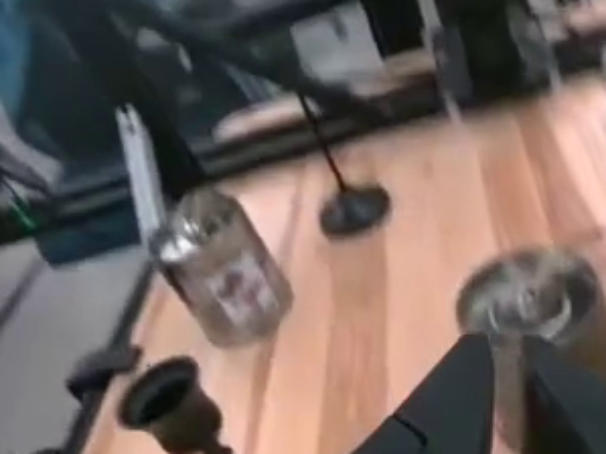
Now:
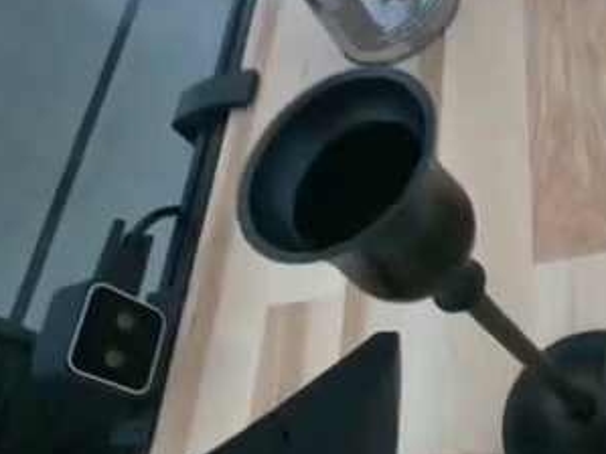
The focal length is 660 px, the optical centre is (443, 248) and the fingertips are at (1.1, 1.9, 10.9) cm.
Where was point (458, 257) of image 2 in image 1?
[210, 436]
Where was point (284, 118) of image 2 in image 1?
[143, 376]
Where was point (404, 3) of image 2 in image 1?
[249, 306]
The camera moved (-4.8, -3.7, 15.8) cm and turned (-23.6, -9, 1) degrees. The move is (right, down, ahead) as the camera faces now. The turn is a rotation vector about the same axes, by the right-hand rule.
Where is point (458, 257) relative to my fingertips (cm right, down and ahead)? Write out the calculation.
Match in image 1: (210, 436)
Lens distortion: small
With the camera's turn undone = (210, 436) rotated by (23.6, 9, -1) degrees = (328, 159)
Shift in x = 328 - 458 = -130 px
Pixels from centre = 328 - 443 = -115 px
Depth = (focal length * move right - pixels from centre * move ahead) / shift = (660 * (-4.8) - (-115) * 15.8) / (-130) = (-3168 - (-1817)) / (-130) = -1351 / (-130) = 10.4 cm
Right of the camera = (x - centre x) * depth / focal length = (458 - 443) * 10.4 / 660 = 0.2 cm
Down from the camera = (y - centre y) * depth / focal length = (257 - 248) * 10.4 / 660 = 0.1 cm
Offset = (right, down, depth) - fingertips = (0.2, 0.1, 10.4) - (1.1, 1.9, 10.9) = (-0.9, -1.8, -0.5) cm
Between the fingers? maybe
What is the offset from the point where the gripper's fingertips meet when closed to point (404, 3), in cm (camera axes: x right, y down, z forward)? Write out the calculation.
Match in image 1: (249, 306)
Lens distortion: small
With the camera's turn undone = (249, 306) rotated by (23.6, 9, -1) degrees = (351, 31)
Shift in x = 351 - 404 = -53 px
Pixels from centre = 351 - 443 = -92 px
Depth = (focal length * move right - pixels from centre * move ahead) / shift = (660 * (-4.8) - (-92) * 15.8) / (-53) = (-3168 - (-1453.6)) / (-53) = -1714.4 / (-53) = 32.3 cm
Right of the camera = (x - centre x) * depth / focal length = (404 - 443) * 32.3 / 660 = -1.9 cm
Down from the camera = (y - centre y) * depth / focal length = (3 - 248) * 32.3 / 660 = -12.0 cm
Offset = (right, down, depth) - fingertips = (-1.9, -12.0, 32.3) - (1.1, 1.9, 10.9) = (-3.0, -13.9, 21.4) cm
Between the fingers? no
